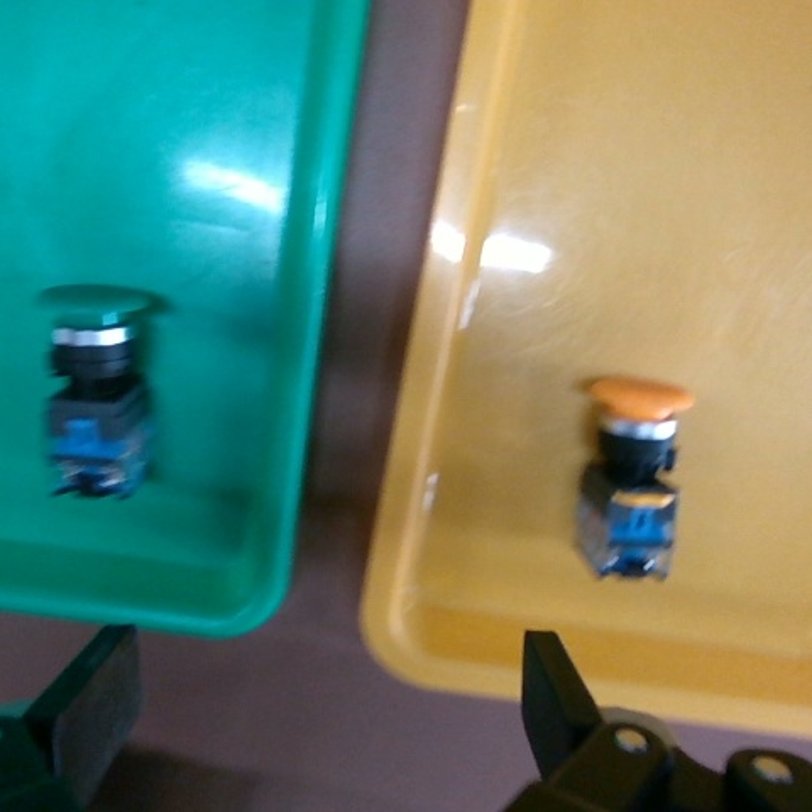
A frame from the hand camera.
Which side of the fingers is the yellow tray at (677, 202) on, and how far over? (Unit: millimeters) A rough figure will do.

132 mm to the right

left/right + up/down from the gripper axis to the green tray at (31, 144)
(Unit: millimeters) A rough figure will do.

123 mm to the left / 151 mm up

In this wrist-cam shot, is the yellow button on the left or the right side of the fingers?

right

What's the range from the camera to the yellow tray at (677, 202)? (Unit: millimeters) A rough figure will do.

about 263 mm

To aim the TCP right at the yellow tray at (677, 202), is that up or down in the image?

up

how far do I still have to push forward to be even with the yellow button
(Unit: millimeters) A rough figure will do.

about 101 mm

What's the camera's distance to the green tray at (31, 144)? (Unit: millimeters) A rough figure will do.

about 252 mm

